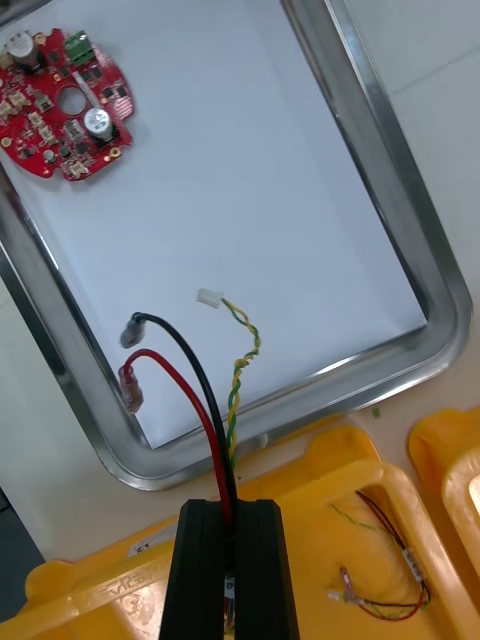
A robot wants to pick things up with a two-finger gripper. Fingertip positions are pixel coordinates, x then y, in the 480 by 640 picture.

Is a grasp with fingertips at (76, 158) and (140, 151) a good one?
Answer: No

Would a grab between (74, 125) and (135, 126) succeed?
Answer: Yes

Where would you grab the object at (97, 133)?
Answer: [[84, 151], [125, 107]]

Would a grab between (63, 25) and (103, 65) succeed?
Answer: Yes

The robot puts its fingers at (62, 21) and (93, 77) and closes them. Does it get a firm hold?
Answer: Yes

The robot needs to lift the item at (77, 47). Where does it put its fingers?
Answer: [[62, 28], [95, 72]]

